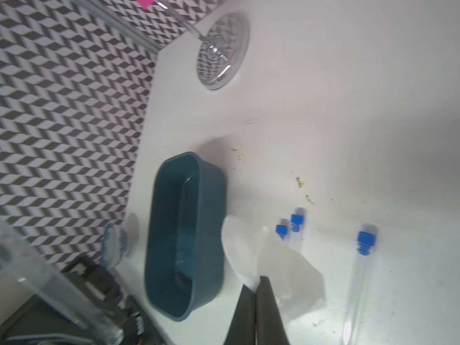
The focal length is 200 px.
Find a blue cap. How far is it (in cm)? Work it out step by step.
Pixel: (365, 239)
Opposite edges: (362, 254), (368, 233)
Span in pixels = sqrt((368 - 362)^2 + (254 - 233)^2) = 22 px
Actual span: about 2.1 cm
Distance = focal length * actual span / span in pixels = 200 * 2.1 / 22 = 19.1 cm
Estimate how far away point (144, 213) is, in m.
0.54
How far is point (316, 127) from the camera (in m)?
0.26
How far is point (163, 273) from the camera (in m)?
0.38
